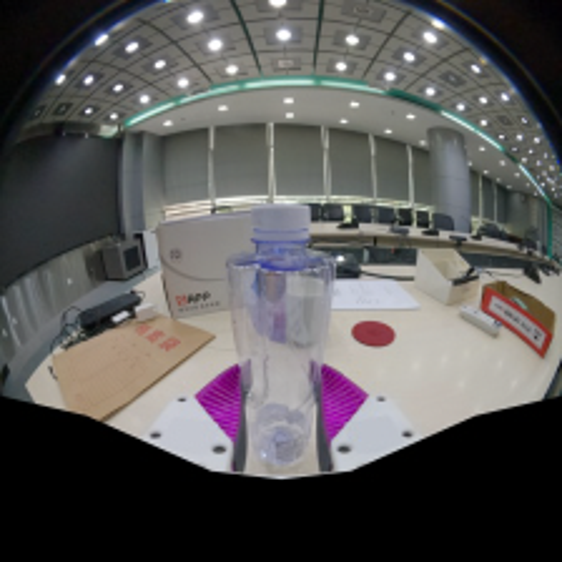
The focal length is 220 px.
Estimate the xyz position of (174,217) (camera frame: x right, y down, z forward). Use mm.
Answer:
(-2634, -1532, 4735)

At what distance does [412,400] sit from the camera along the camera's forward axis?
22.9cm

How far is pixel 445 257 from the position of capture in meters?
0.608

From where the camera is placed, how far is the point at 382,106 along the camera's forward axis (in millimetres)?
2748

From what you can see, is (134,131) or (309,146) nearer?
(134,131)

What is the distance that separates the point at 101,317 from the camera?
1.286 feet

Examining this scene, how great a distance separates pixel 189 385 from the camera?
0.920ft

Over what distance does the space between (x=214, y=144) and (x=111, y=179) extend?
99.85 inches

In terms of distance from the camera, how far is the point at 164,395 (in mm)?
253

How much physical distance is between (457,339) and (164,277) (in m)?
0.647

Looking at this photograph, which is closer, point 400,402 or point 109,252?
point 400,402

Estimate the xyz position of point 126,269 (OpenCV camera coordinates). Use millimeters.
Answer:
(-2638, -172, 3022)

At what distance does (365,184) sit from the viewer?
5083mm

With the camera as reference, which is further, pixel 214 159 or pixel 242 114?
pixel 214 159

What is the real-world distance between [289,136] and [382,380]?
550.2 cm

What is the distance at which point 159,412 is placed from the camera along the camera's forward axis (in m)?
0.218

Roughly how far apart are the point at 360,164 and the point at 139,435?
609.9 cm
